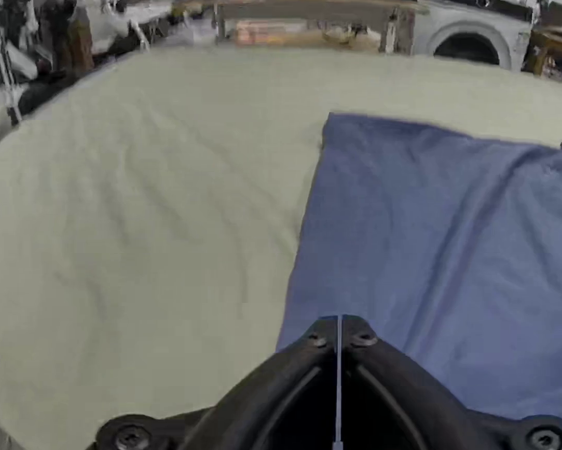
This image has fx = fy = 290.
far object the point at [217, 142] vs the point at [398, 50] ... The point at [398, 50].
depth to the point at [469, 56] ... 100 cm.
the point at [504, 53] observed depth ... 91 cm.
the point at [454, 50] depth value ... 99 cm.
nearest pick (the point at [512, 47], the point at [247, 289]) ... The point at [247, 289].
